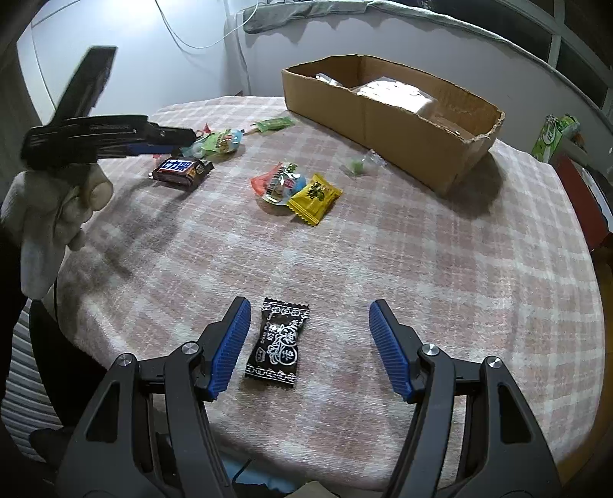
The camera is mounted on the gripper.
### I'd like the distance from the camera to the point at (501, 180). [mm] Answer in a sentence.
The range from the camera to the point at (501, 180) is 199 mm.

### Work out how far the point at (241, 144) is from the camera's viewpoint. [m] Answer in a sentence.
Measured from the camera, the point at (241, 144) is 0.257 m away.

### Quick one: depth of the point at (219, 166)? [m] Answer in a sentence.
Relative to the camera, the point at (219, 166) sits at a depth of 0.237 m.

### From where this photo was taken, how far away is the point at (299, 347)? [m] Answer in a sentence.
In this image, the depth of the point at (299, 347) is roughly 0.128 m.

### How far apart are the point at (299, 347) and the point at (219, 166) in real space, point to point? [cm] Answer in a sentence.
From the point at (299, 347) to the point at (219, 166) it is 20.2 cm.

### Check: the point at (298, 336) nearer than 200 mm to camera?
Yes.

